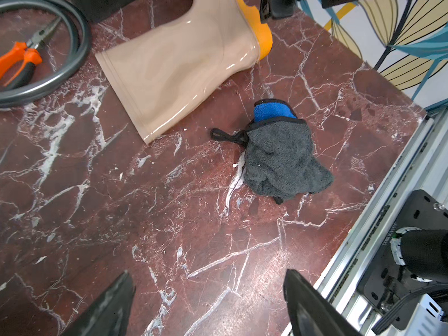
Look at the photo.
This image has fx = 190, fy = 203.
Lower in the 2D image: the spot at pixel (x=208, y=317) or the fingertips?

The spot at pixel (x=208, y=317) is lower in the 2D image.

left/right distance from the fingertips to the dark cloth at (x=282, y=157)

Something like 3.8 in to the right.

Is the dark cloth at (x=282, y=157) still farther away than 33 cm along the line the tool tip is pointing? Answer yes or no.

no

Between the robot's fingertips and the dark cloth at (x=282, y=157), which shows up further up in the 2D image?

In the 2D image, the dark cloth at (x=282, y=157) appears further up.

